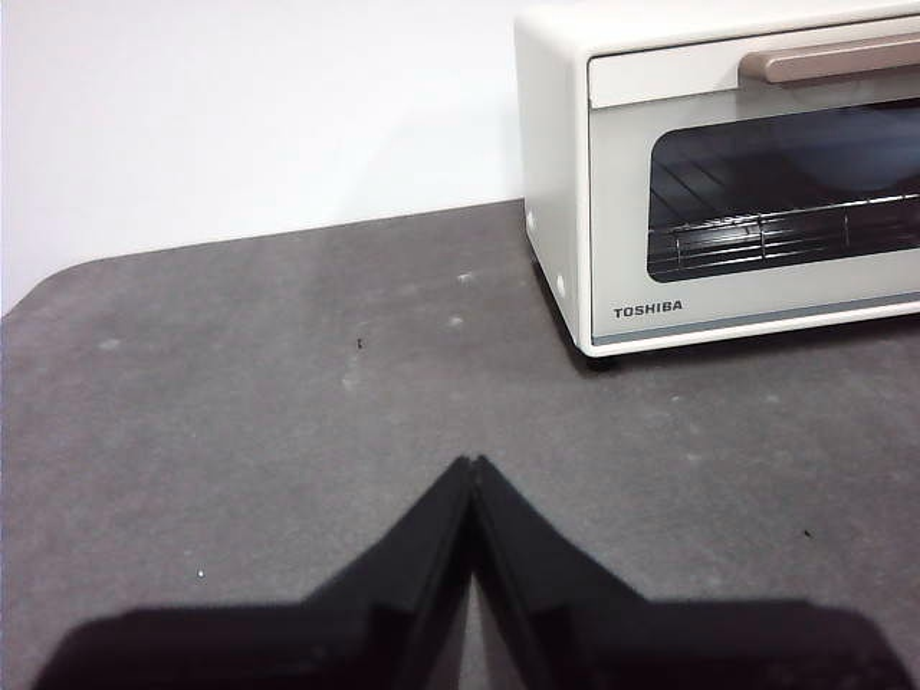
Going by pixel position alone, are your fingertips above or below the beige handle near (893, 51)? Below.
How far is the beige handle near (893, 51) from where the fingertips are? Around 30.0 centimetres.
